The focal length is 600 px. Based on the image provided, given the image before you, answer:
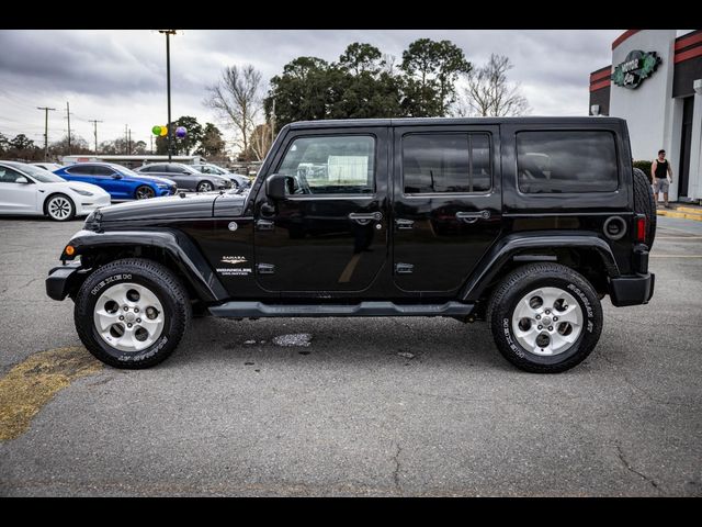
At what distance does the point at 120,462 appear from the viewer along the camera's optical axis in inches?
125

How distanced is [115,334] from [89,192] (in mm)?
12267

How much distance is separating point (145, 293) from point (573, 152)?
347 cm

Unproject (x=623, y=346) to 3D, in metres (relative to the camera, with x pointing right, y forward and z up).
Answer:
(2.40, 5.27, -0.73)

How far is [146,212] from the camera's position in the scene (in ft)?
15.6

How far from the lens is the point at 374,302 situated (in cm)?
477

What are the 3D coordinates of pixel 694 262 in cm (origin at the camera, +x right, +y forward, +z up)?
(546, 952, 1)

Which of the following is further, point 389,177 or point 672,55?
point 672,55

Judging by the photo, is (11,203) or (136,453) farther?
(11,203)

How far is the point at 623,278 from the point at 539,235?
73 cm

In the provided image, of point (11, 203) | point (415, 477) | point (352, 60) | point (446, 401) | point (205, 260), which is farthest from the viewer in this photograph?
point (352, 60)

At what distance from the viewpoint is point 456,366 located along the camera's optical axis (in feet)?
15.6

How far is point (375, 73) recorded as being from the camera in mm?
55438

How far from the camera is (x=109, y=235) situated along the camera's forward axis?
15.3 ft

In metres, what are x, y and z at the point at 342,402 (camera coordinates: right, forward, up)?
(-0.06, 4.01, -0.93)

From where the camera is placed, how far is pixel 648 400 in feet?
13.3

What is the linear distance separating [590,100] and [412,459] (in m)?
30.4

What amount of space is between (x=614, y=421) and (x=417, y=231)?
190 cm

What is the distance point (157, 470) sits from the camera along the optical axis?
3.09 m

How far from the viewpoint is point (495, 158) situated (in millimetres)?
4633

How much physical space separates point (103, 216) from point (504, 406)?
3376 mm

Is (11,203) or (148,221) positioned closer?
(148,221)

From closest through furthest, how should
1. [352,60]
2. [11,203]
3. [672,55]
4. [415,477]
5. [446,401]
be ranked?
[415,477] → [446,401] → [11,203] → [672,55] → [352,60]
